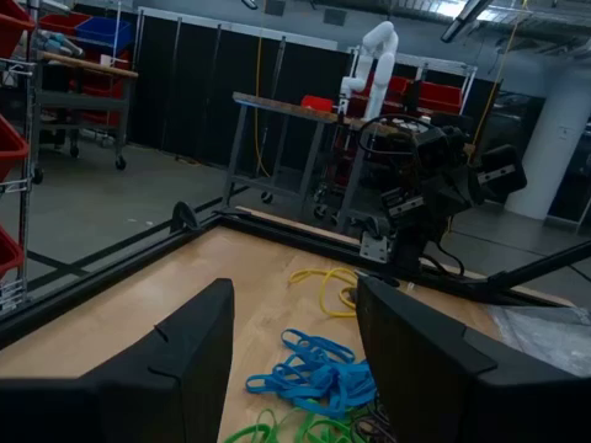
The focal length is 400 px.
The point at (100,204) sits 281.4 cm from the camera.
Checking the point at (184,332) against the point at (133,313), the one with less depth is the point at (184,332).
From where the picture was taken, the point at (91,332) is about 38.1 cm away.
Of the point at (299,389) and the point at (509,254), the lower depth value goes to the point at (299,389).
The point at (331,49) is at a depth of 401.0 cm.
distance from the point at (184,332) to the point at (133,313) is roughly 40.4 cm
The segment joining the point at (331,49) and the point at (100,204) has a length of 266.9 cm.
